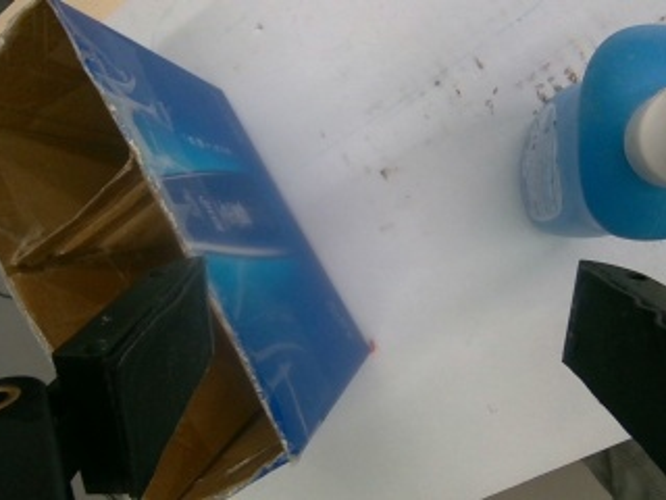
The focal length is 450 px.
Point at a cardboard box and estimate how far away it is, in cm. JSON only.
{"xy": [113, 182], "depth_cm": 21.4}
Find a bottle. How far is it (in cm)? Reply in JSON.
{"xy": [639, 144], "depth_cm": 14.4}
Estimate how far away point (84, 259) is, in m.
0.277
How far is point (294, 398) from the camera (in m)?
0.219
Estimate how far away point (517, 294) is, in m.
0.332
